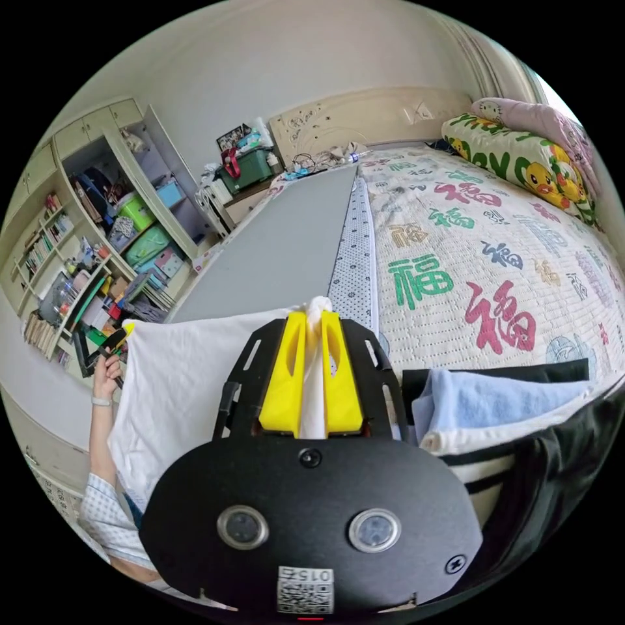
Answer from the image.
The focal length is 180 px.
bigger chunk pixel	no bigger chunk in this image
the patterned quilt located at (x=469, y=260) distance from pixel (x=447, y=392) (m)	0.247
